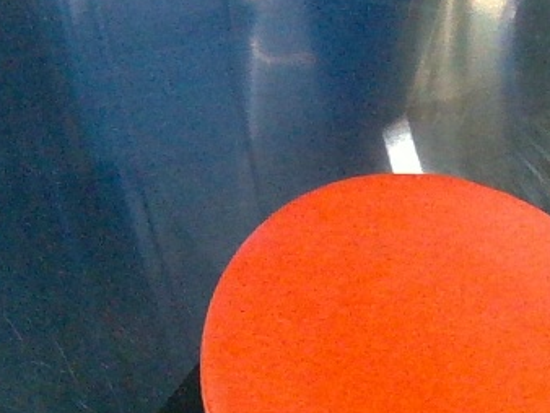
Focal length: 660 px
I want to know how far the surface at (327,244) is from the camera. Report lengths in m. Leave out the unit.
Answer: 0.068
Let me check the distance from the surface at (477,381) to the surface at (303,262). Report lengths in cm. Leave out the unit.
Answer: 2.1
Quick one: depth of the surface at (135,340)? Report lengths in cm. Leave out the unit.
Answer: 17.9
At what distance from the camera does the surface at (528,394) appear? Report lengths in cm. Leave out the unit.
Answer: 5.9
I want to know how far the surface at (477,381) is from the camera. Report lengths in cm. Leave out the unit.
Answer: 6.0
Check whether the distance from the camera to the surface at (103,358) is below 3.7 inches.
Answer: no
